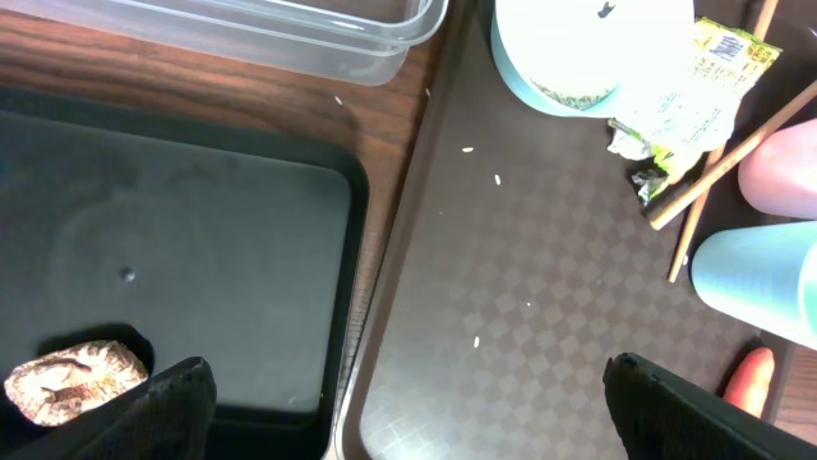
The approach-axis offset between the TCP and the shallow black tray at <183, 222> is 0.156 metres.
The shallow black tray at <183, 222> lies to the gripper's left.
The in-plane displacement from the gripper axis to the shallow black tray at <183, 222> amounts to 0.138 metres to the left and 0.034 metres down.
